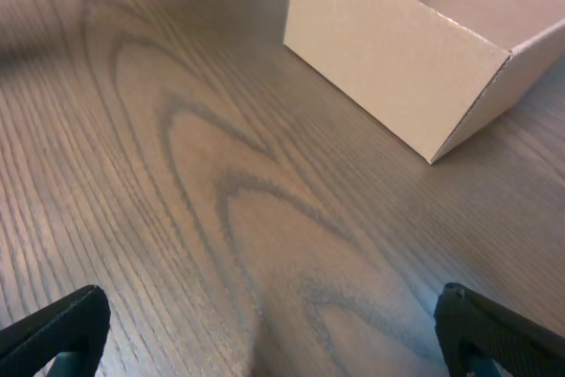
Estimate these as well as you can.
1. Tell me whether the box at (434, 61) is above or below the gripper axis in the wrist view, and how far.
Up 5.4 cm
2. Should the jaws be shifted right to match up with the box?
Yep
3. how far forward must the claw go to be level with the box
16.9 cm
